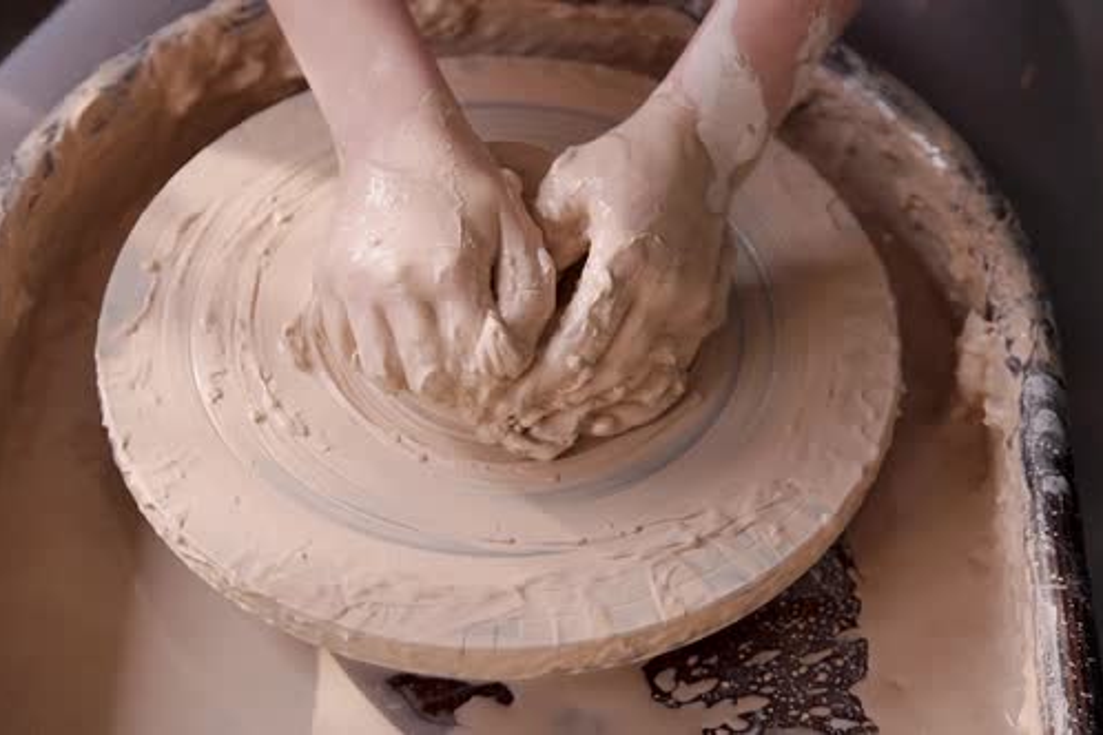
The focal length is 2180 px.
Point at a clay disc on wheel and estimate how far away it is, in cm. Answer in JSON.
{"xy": [444, 497], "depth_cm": 88.2}
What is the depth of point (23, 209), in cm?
99.8
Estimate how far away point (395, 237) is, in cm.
84.5
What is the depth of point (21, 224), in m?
1.00
